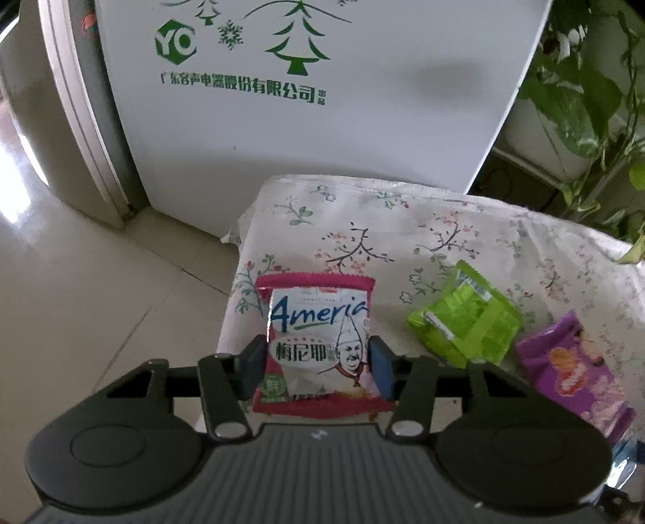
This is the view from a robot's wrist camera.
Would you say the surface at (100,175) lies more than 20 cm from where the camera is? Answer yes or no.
Yes.
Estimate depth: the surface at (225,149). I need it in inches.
Approximately 13.2 in.
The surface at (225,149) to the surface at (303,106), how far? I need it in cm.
Approximately 12.9 cm.
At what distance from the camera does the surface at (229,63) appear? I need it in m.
Approximately 0.236 m.
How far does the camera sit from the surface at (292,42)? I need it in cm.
Approximately 20.1 cm.
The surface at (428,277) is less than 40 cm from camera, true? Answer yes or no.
Yes.
